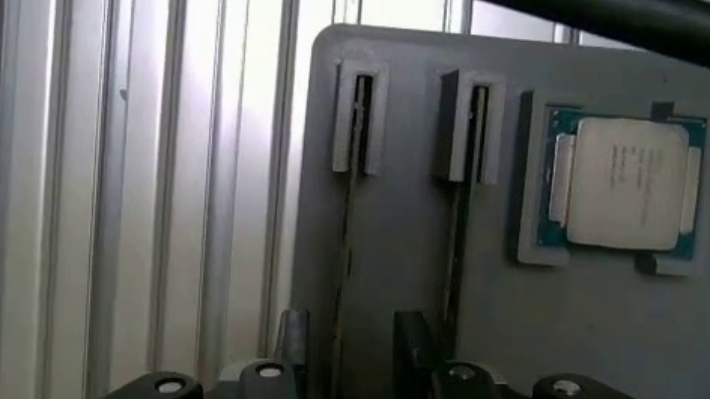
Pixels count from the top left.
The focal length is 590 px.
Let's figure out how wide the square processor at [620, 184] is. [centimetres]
I'd put it at 5.1 centimetres.

